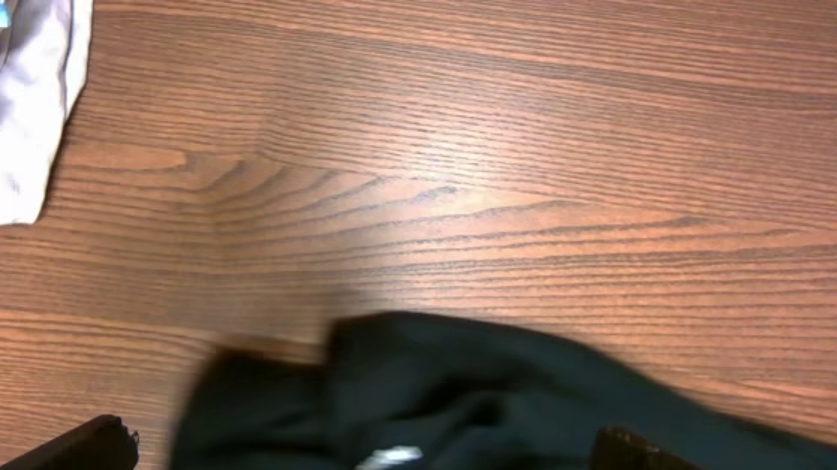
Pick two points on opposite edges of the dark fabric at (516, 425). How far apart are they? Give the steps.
Physical size: about 44.7 cm
Edges: (180, 425), (753, 425)
Apparent size = 753 - 180 = 573 px
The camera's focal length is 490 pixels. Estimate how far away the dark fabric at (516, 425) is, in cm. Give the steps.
Distance = focal length * physical size / apparent size = 490 * 44.7 / 573 = 38.2 cm
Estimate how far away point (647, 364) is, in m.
0.370
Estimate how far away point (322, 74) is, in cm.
32.7
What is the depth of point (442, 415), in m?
0.350
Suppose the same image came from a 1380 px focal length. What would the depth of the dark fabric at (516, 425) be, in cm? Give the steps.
Distance = focal length * physical size / apparent size = 1380 * 44.7 / 573 = 107.7 cm
